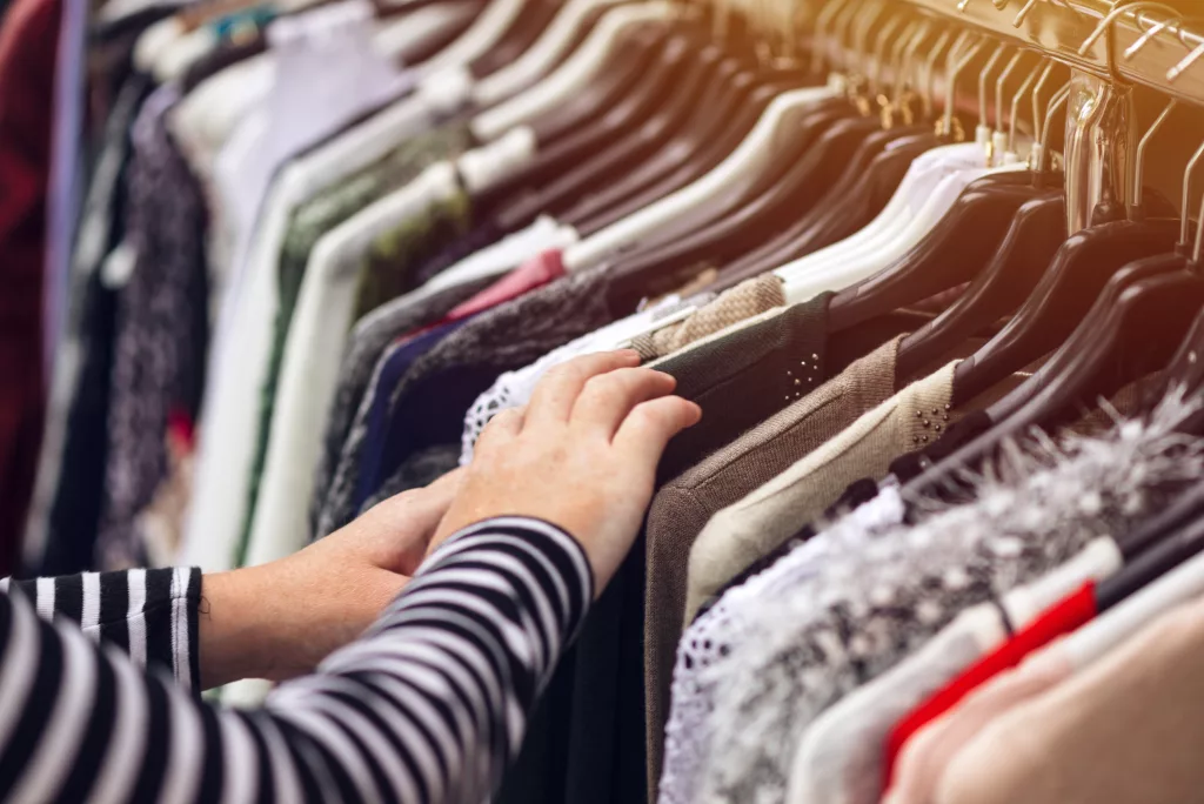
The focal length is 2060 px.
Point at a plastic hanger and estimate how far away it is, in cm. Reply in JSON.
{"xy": [778, 196], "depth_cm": 151.8}
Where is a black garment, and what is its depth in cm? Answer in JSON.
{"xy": [763, 372], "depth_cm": 129.0}
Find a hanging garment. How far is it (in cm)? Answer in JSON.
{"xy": [84, 368], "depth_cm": 211.5}
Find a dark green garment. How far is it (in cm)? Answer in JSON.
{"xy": [306, 242], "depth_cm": 170.3}
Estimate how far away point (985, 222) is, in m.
1.344
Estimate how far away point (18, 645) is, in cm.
100.4
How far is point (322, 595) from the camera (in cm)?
129.2
